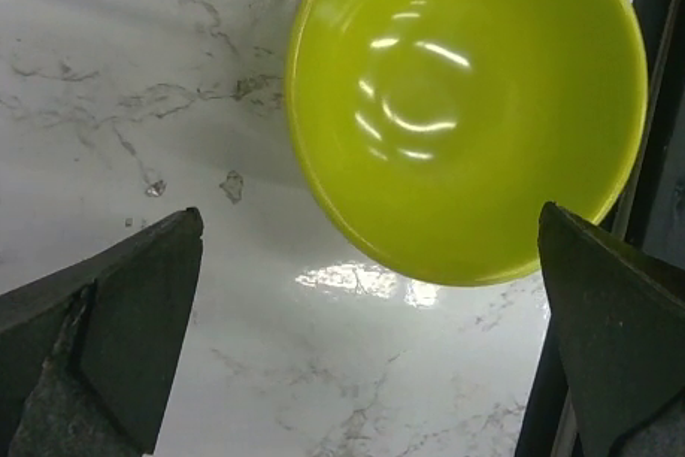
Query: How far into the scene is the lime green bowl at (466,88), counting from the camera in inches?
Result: 8 inches
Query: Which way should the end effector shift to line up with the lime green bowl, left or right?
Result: right
